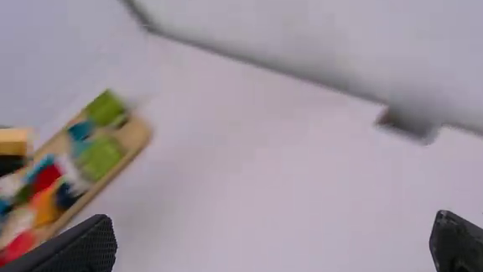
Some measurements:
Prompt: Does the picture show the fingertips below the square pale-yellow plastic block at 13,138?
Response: yes

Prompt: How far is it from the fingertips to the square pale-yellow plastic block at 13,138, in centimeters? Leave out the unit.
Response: 28.5

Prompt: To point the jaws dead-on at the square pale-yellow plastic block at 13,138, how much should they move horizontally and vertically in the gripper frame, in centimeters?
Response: left 21.9 and down 6.9

